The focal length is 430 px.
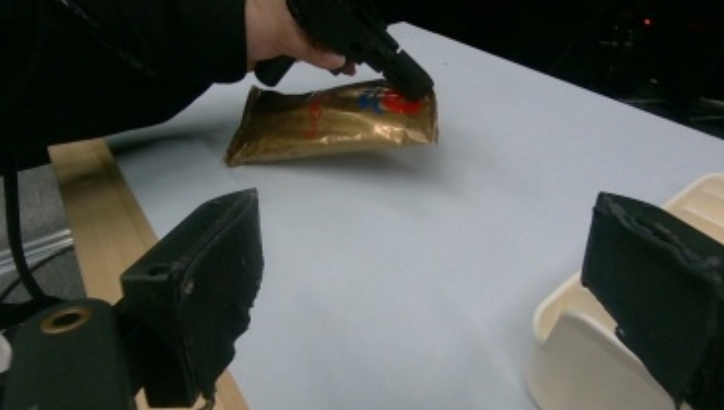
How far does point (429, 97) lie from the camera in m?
0.366

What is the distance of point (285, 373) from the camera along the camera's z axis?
0.784 feet

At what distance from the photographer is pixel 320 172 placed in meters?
0.389

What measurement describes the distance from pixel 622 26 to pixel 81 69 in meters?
1.966

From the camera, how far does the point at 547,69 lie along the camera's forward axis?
5.007 feet

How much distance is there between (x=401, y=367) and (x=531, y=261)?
0.124m

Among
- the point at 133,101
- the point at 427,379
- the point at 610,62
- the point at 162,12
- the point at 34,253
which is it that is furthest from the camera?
the point at 610,62

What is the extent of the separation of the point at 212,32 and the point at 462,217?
0.782 feet

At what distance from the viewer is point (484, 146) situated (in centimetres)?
41.8

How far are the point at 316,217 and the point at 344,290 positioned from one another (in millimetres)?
77

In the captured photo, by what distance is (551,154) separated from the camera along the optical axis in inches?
15.86

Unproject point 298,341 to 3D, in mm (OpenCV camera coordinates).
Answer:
(-36, 80, 254)

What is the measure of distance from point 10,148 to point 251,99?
0.192 metres

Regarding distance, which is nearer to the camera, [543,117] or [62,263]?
[543,117]

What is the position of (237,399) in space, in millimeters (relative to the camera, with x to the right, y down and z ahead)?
(-67, 105, 237)

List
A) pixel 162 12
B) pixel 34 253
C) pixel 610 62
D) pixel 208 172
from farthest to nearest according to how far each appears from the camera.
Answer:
pixel 610 62 > pixel 34 253 > pixel 208 172 > pixel 162 12

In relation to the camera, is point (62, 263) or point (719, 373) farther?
point (62, 263)

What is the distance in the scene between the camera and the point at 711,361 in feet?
0.204

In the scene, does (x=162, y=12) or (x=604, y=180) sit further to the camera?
(x=604, y=180)

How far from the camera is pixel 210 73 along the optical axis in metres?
0.345

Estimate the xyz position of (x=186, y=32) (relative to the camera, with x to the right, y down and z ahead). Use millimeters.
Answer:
(-131, -129, 323)

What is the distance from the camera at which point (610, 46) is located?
63.15 inches

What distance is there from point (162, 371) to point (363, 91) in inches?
13.26
